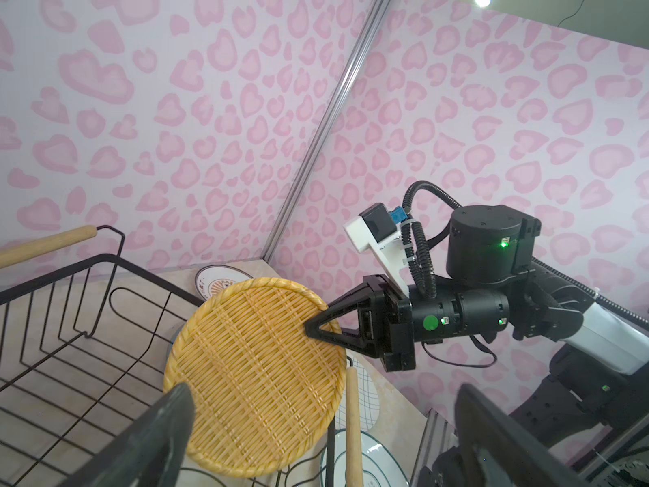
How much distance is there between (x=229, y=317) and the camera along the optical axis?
26.6 cm

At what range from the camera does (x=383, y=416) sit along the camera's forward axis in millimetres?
670

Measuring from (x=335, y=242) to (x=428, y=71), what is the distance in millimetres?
551

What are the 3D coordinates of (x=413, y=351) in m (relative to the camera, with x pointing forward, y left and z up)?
(0.253, -0.082, -0.093)

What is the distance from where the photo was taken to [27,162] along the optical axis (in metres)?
0.430

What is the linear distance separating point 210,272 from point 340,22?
0.756 metres

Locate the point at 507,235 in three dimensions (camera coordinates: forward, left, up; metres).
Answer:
(0.241, -0.160, 0.006)

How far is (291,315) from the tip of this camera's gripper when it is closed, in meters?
0.201

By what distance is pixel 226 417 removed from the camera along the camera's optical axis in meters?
0.260

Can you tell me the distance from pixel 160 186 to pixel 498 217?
65.4 cm

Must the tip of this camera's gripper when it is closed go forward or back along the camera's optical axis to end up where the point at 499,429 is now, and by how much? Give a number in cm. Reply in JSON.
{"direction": "back", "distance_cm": 2.2}

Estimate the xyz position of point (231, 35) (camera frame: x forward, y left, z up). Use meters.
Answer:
(0.572, 0.196, 0.411)

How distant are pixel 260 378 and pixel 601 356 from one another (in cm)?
40.6

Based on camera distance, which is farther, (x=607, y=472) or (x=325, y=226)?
(x=325, y=226)

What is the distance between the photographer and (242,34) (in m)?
0.586

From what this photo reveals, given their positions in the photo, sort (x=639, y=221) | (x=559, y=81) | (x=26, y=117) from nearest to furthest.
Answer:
1. (x=26, y=117)
2. (x=639, y=221)
3. (x=559, y=81)

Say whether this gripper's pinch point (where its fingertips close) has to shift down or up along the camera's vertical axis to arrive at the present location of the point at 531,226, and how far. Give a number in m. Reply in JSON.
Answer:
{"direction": "up", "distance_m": 0.066}

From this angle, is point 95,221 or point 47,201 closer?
point 47,201

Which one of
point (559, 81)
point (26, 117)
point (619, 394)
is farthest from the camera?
point (559, 81)

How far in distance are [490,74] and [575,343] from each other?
671 mm

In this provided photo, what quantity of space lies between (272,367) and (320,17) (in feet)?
2.625

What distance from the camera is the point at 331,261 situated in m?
0.956

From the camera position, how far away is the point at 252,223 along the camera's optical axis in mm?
924

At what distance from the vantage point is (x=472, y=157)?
74.1cm

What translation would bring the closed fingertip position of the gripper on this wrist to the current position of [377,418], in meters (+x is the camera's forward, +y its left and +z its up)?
(0.560, -0.129, -0.342)

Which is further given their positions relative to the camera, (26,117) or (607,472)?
(607,472)

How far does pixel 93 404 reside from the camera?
390 millimetres
